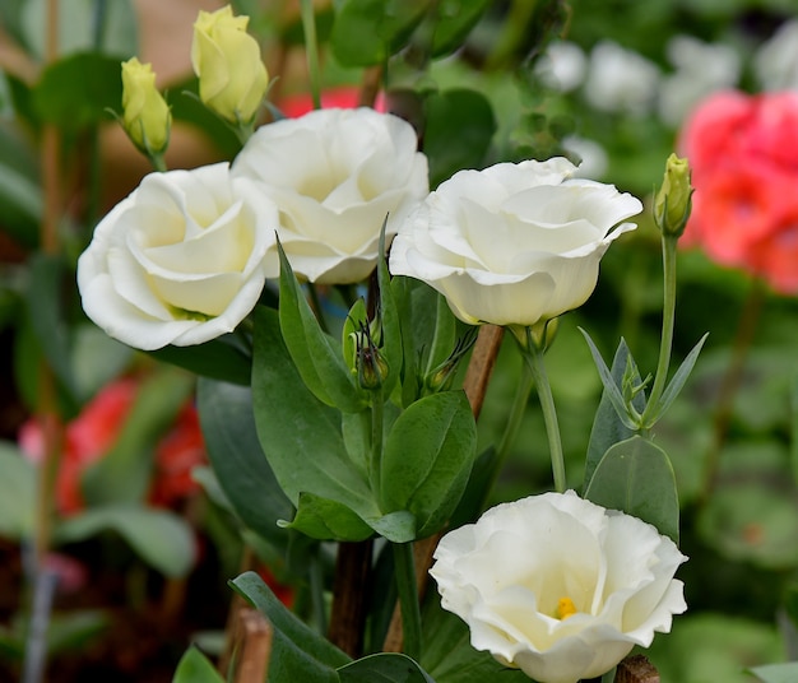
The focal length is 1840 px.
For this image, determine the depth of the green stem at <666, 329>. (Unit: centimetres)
Somewhere near 48 centimetres.
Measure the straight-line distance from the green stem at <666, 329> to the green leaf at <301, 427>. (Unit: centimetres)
Around 12 centimetres, point to point.
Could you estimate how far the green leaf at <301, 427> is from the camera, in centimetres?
The depth is 54 centimetres.
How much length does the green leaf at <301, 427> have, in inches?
It's 3 inches long.
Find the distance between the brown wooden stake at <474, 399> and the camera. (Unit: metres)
0.55 metres.
